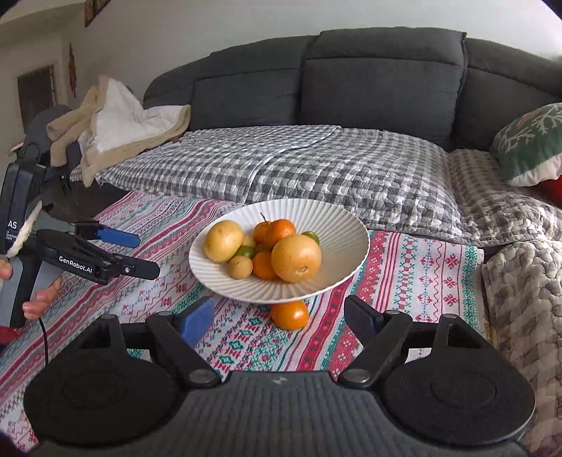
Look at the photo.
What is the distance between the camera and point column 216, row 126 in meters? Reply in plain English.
It's roughly 1.057 m from the lens.
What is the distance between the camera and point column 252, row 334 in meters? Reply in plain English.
It's roughly 0.239 m from the lens.
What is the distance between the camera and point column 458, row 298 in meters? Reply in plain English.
It's roughly 0.229 m from the lens.
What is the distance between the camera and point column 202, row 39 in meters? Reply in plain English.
It's roughly 1.135 m from the lens.
